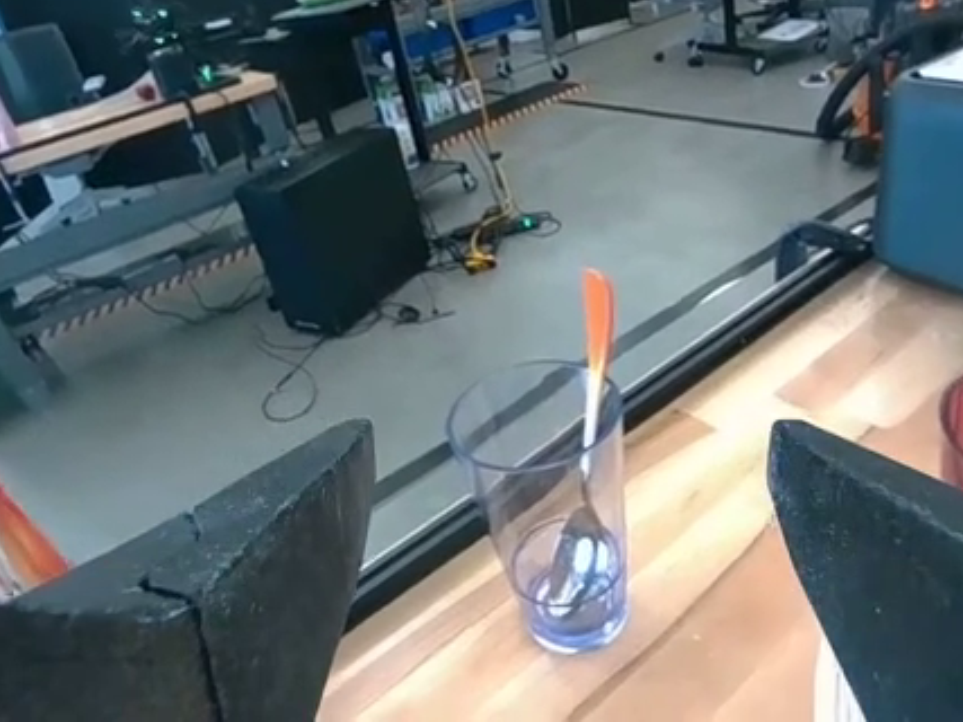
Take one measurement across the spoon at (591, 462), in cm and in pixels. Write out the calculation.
Actual size ≈ 17.0 cm
Endpoints: (575, 609), (612, 288)
Apparent size = sqrt((612 - 575)^2 + (609 - 288)^2) = 323 px
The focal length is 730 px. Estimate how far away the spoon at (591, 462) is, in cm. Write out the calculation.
Distance = focal length * actual size / apparent size = 730 * 17.0 / 323 = 38.4 cm
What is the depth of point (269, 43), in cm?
314.1
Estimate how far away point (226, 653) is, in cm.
6.4
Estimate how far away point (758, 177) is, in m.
3.13
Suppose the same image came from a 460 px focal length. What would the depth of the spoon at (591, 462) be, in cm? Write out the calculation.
Distance = focal length * actual size / apparent size = 460 * 17.0 / 323 = 24.2 cm
